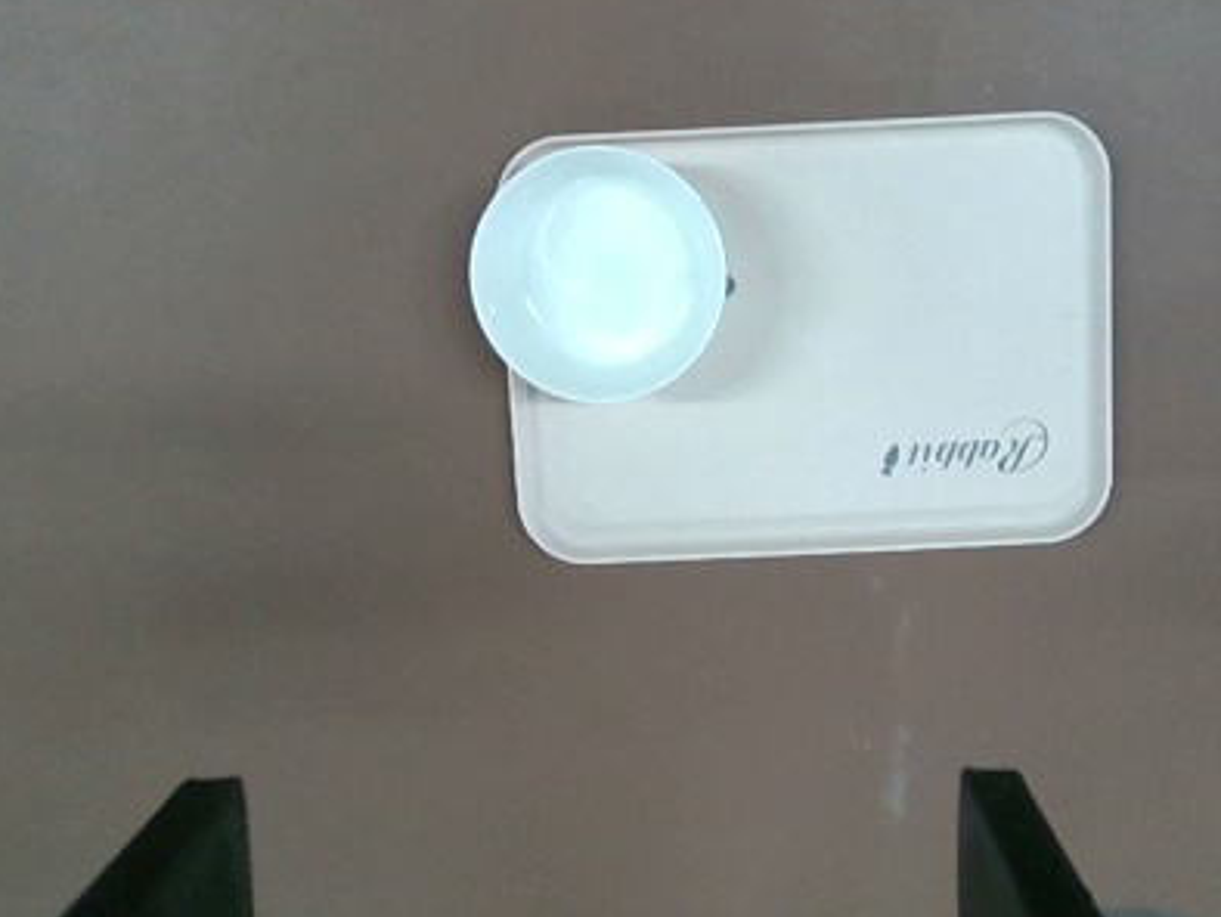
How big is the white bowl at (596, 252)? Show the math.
Physical size ≈ 12.2 cm
Edge pixels: (598, 147), (598, 401)
Size in the image = 401 - 147 = 254 px
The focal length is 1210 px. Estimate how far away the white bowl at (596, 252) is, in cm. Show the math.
Depth = focal length * physical size / size in the image = 1210 * 12.2 / 254 = 58.1 cm
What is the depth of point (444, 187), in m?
0.608
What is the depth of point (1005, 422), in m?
0.619
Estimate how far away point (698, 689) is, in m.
0.642
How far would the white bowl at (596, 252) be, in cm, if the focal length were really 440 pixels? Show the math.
Depth = focal length * physical size / size in the image = 440 * 12.2 / 254 = 21.1 cm
